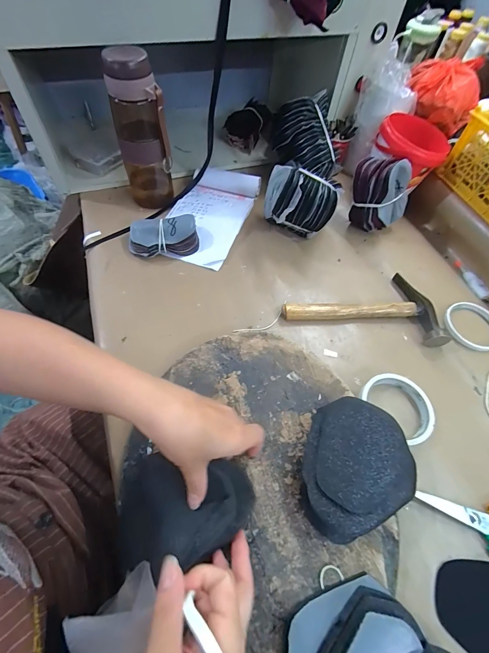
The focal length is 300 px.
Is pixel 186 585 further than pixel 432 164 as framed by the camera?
No

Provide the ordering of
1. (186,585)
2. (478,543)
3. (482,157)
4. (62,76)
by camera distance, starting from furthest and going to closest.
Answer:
(62,76), (482,157), (478,543), (186,585)

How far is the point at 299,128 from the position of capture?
0.53 metres

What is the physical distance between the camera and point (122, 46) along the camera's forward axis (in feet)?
1.36

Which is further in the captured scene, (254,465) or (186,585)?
(254,465)

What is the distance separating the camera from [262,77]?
2.418ft

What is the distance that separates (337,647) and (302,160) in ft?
2.11

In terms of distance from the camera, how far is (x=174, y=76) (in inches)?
27.17

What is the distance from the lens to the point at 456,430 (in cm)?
38.1

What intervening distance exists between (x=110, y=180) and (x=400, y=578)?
2.424 feet

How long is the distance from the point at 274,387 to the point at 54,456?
0.31 m

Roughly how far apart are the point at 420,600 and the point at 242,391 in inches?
10.37

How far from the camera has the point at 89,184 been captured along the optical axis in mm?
575

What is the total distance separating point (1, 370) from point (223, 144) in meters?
0.65

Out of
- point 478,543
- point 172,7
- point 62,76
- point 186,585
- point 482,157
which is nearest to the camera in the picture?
point 186,585

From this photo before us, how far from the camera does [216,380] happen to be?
381mm

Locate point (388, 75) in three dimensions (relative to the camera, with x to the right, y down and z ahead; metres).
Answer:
(0.256, -0.444, 0.527)

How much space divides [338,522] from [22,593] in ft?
0.88

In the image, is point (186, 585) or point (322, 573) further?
point (322, 573)

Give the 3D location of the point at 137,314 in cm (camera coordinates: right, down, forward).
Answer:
(-15.8, -1.8, 44.0)

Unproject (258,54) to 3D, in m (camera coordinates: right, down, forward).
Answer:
(0.031, -0.622, 0.680)

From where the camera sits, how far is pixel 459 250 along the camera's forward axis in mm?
562

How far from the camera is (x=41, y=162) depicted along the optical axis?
1448 mm
